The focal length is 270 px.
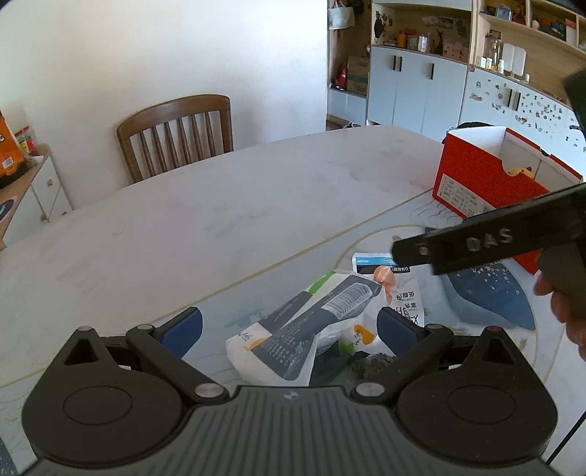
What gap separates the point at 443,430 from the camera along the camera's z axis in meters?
0.040

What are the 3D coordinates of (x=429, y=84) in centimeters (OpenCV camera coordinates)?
(112.8, -130.7, 174.0)

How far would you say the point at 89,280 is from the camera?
0.265 metres

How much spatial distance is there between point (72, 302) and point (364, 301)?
30.9 cm

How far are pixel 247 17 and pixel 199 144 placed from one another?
22.73 inches

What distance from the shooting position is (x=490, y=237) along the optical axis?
0.318 ft

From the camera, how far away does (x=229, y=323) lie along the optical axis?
0.766 ft

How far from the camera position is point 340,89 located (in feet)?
8.572

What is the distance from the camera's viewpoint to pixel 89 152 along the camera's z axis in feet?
2.608

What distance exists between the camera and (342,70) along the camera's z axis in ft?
8.049

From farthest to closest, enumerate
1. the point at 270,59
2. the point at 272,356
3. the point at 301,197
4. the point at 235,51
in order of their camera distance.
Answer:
the point at 270,59
the point at 235,51
the point at 301,197
the point at 272,356

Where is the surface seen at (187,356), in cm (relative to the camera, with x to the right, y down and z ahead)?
(-8.7, 9.4, 20.7)

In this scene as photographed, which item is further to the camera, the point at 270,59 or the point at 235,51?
the point at 270,59

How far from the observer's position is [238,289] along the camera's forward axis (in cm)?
26.1

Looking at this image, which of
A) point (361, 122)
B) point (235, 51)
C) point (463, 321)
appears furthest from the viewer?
point (361, 122)

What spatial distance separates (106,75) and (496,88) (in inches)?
88.47

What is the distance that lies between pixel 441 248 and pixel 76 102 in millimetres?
1117

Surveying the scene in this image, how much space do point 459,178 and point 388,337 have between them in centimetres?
31.3

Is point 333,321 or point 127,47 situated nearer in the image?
point 333,321

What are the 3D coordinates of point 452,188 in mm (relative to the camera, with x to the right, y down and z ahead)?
(235, -82, 342)

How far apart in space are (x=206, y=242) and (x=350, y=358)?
20.8 centimetres

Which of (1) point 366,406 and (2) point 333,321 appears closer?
(1) point 366,406

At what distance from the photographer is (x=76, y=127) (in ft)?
2.325
